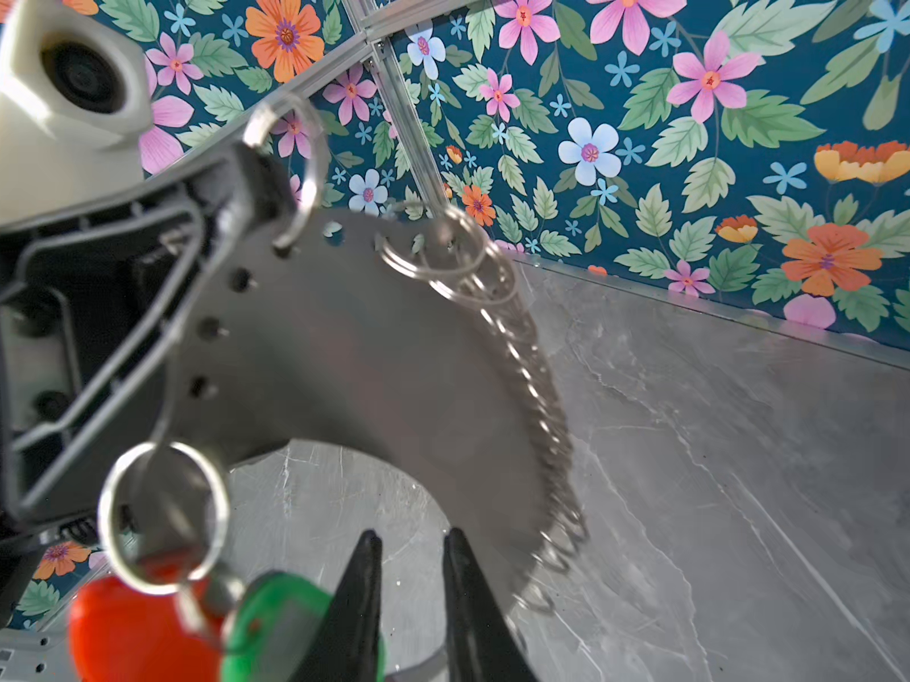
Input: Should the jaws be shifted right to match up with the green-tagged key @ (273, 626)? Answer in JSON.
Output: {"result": false}
